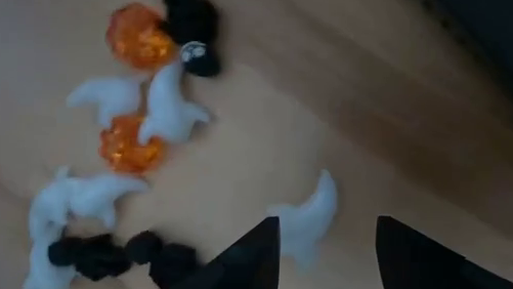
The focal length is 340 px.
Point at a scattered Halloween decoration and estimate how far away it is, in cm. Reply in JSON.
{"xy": [144, 48], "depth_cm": 12.9}
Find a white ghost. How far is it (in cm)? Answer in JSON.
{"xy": [174, 116], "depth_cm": 12.5}
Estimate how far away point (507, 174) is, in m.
0.108
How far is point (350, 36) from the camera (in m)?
0.116
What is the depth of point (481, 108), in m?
0.108
